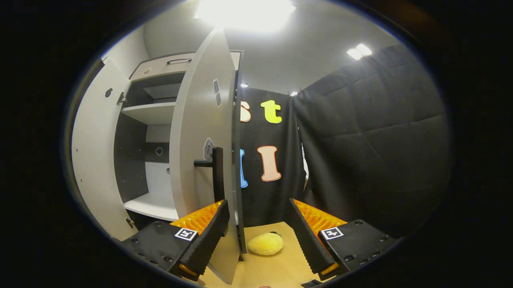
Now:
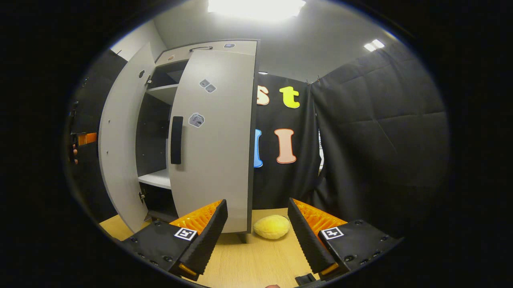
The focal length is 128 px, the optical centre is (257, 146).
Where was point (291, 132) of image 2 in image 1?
[274, 149]
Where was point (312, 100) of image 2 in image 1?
[294, 114]
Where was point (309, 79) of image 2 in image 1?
[290, 91]
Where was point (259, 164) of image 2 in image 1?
[244, 184]
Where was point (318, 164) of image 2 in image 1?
[302, 179]
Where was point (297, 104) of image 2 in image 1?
[279, 118]
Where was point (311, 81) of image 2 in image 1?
[292, 94]
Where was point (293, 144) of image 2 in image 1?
[277, 161]
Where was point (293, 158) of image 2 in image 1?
[278, 175]
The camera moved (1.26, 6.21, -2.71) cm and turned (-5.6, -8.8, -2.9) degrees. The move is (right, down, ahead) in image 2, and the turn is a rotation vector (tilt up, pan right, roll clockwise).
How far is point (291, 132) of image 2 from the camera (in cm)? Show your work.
In image 1: (274, 149)
Lens distortion: small
With the camera's turn undone = (274, 149) rotated by (5.6, 8.8, 2.9) degrees = (295, 138)
Shift in y = 138 - 132 = 6 px, too small to triangulate
Depth by eye ≈ 95.8 cm
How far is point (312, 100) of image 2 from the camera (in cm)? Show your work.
In image 1: (294, 114)
Lens distortion: too large to triangulate
Depth by eye ≈ 102.7 cm
